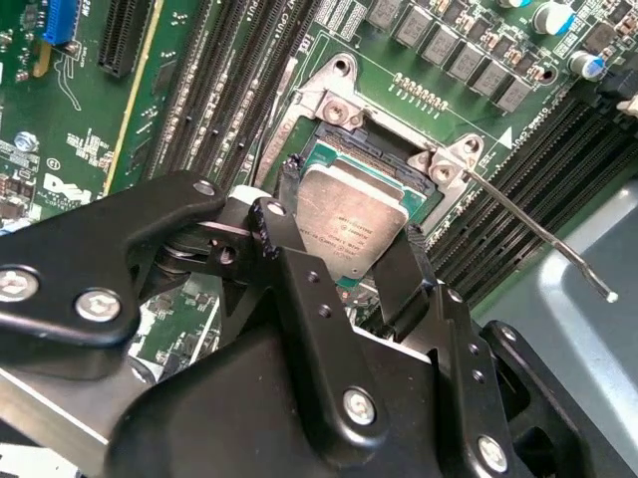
Compared with the surface at (485,84), the surface at (255,154) is farther from the lens by 0.02 m.
Seen from the camera, the surface at (302,247) lies at a depth of 0.10 m.
The surface at (40,48) has a depth from the camera of 0.12 m.
The surface at (312,18) is at a depth of 0.12 m.
The distance from the surface at (485,84) to the surface at (201,227) is 0.10 m.
Measured from the camera, the surface at (201,227) is 0.10 m away.
Along the camera's viewing axis, the surface at (596,369) is 0.14 m out.
